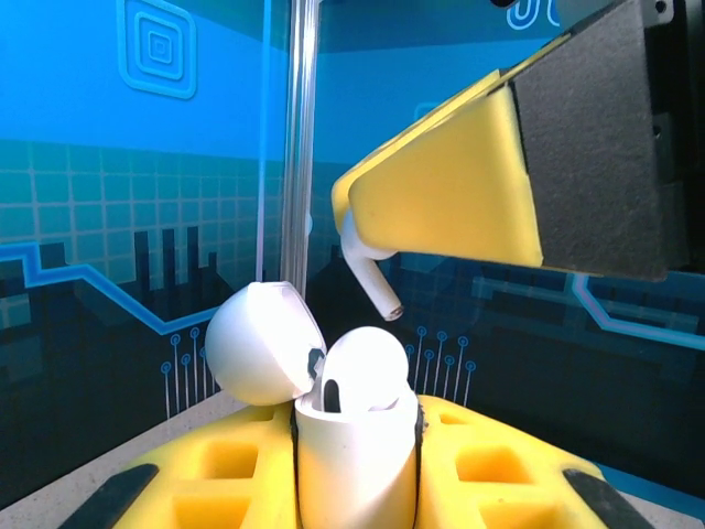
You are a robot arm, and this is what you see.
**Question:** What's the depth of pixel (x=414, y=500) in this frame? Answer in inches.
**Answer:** Roughly 2.7 inches.

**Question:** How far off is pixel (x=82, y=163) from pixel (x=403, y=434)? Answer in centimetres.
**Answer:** Close to 55.7 centimetres.

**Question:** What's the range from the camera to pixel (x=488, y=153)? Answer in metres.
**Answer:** I'd estimate 0.081 metres.

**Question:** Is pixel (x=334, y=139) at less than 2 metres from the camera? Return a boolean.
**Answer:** true

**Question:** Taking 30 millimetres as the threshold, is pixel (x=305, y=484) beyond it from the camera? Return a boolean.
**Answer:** true

